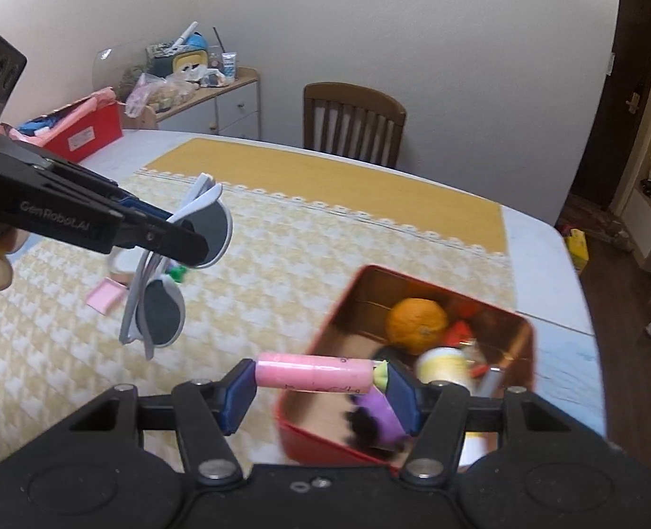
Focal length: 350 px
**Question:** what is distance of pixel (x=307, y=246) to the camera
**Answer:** around 45.9 cm

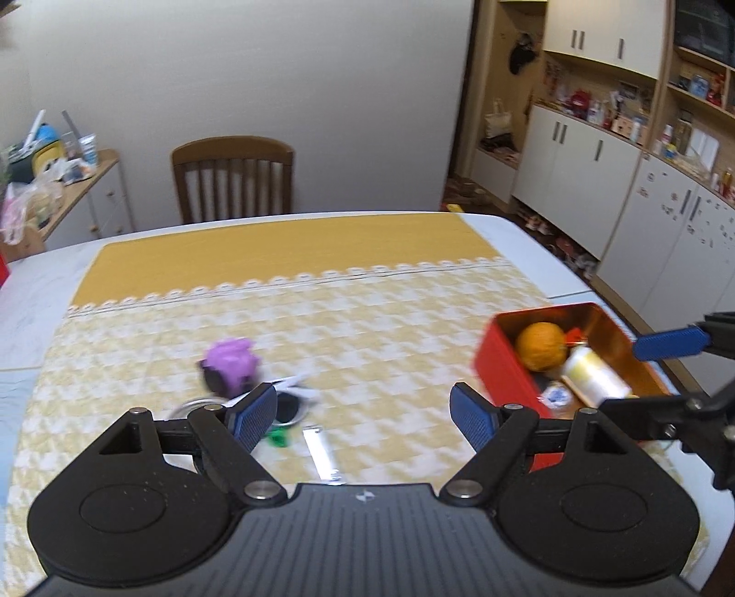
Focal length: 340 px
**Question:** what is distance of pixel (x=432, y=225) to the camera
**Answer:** around 60.3 cm

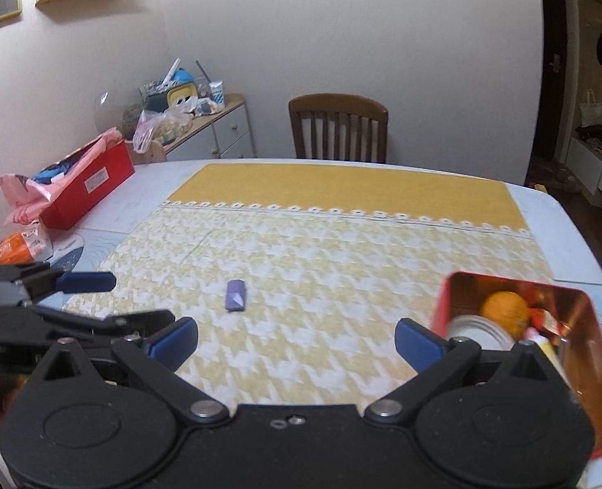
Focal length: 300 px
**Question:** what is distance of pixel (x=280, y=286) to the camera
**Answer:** around 37.1 cm

